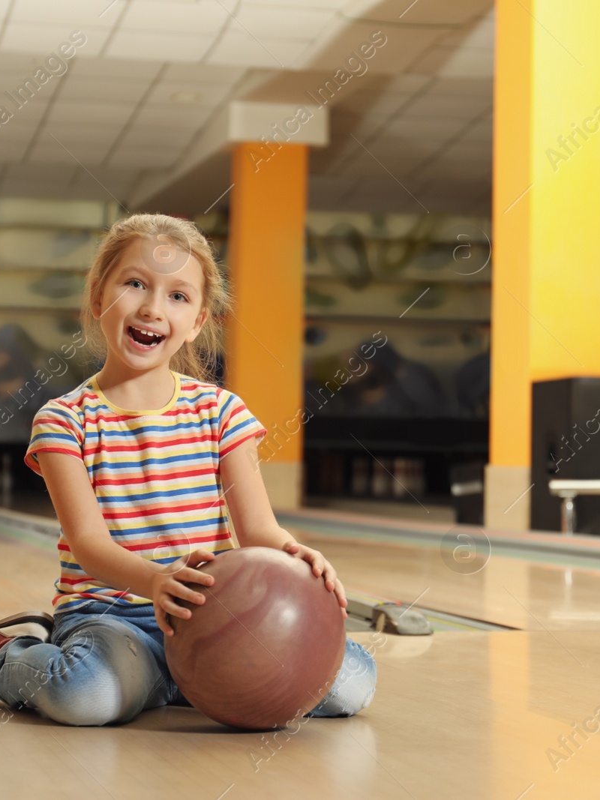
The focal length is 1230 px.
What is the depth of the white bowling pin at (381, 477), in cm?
1228.5
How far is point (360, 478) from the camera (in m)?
12.336
